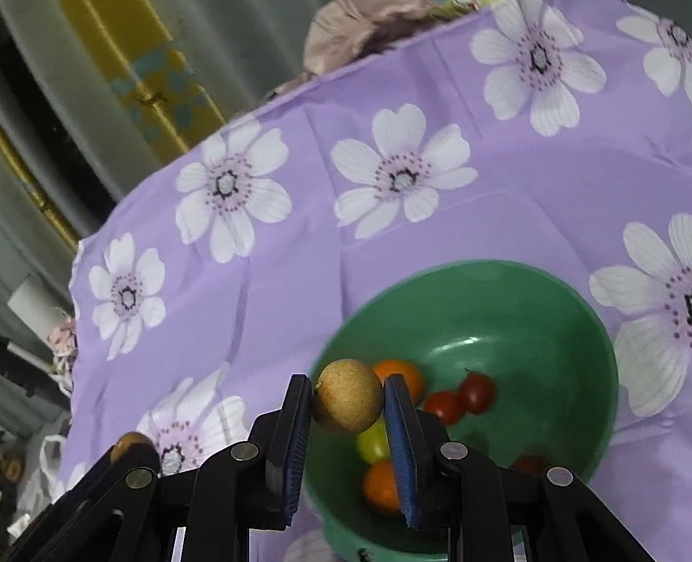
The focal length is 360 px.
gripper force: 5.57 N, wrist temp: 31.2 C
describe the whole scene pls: A dark two-fingered gripper is pinching a round tan item in front of a green bowl that holds orange, red and yellow-green fruit-like items. The bowl sits on a purple cloth printed with big white flowers. Behind the cloth there's a grey and yellow background, with some clutter off to the left.
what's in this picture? A black gripper holds a round tan fruit-like item over a green bowl of small colorful fruit on a purple flowered cloth.
What distance separates the point at (577, 546) from the camera? 4.2 centimetres
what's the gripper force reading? 5.57 N
Let me know the depth of the yellow-green fruit at (372, 444). 23.7 centimetres
Distance, the point at (365, 384) to the point at (415, 231)? 35.5 centimetres
What distance separates the point at (416, 227) from the camera? 44.9 centimetres
